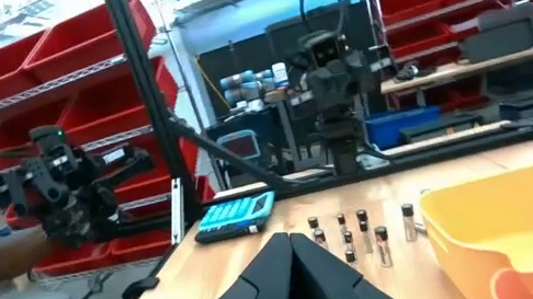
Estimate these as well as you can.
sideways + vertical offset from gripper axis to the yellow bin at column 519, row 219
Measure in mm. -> right 282; down 120
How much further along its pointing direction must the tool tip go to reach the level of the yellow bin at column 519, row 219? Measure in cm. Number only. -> 25.8
